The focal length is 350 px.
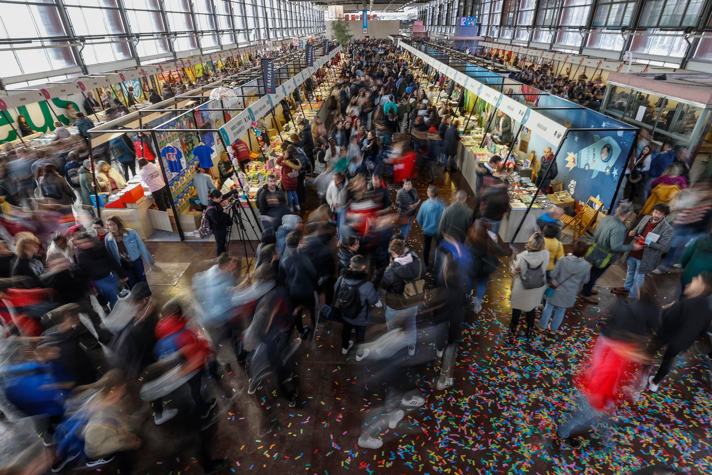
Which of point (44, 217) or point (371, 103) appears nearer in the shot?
point (44, 217)

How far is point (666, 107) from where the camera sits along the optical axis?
875 centimetres

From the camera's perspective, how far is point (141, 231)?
24.7 feet

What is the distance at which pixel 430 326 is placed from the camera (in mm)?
3795

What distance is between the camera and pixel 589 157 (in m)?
7.15

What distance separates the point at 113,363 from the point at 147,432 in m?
1.09

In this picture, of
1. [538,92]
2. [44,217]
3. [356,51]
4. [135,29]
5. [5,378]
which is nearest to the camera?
[5,378]

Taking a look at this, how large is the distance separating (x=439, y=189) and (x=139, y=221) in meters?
7.10

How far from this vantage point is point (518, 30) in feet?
101

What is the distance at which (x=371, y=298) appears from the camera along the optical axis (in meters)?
3.88

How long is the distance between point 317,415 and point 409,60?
1122 inches

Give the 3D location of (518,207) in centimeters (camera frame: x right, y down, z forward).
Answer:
(318, -59, 693)

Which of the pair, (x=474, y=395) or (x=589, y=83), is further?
(x=589, y=83)

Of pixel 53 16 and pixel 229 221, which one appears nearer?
pixel 229 221

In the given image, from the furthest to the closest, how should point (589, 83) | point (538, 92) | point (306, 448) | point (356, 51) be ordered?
point (356, 51)
point (589, 83)
point (538, 92)
point (306, 448)

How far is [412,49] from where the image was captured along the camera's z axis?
21734 millimetres

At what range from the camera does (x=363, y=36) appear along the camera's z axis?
2221 inches

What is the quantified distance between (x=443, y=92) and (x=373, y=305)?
1463 cm

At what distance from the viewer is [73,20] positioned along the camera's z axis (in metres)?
17.2

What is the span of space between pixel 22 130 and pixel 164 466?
14.0 m

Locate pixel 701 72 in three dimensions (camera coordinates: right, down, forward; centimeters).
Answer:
(1314, -627, 1349)

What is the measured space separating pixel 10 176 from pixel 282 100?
8255 mm

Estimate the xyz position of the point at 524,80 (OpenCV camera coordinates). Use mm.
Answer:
(8503, -7917, 17906)
